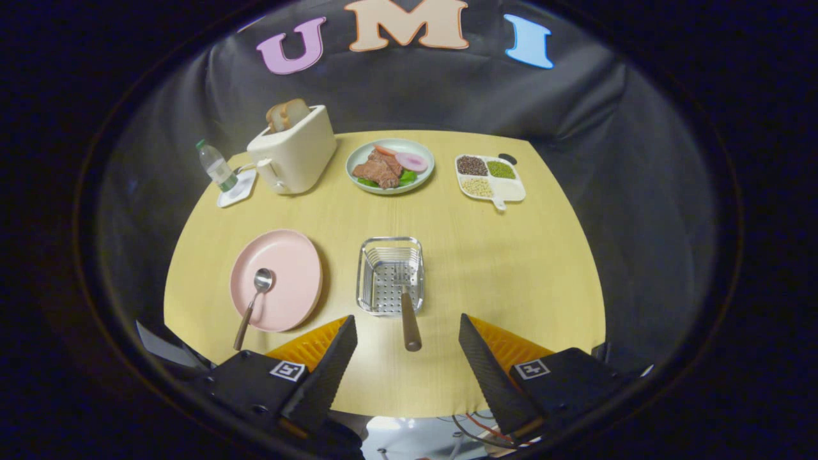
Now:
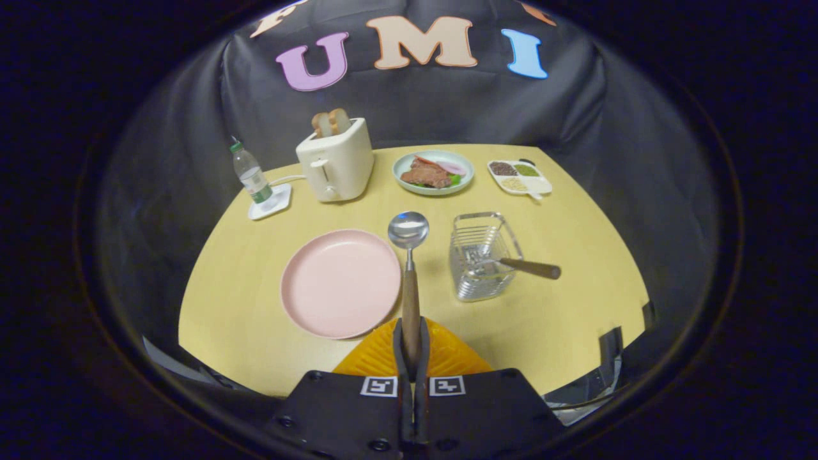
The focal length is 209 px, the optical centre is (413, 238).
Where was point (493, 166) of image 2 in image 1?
[461, 161]
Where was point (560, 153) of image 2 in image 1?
[555, 150]
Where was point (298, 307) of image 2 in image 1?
[242, 299]
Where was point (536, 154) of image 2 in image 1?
[523, 150]
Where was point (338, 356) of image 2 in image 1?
[269, 345]
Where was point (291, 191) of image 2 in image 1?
[255, 179]
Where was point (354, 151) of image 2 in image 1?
[300, 148]
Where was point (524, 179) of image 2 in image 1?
[493, 181]
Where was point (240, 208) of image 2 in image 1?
[212, 195]
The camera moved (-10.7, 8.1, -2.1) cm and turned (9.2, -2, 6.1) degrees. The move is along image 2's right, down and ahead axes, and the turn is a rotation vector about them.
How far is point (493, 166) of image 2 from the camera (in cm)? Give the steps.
Same point in image 1: (461, 161)
Lens distortion: too large to triangulate
Depth: about 52.6 cm
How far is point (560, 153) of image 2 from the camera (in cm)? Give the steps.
Same point in image 1: (555, 150)
Lens distortion: too large to triangulate
Depth: about 67.6 cm
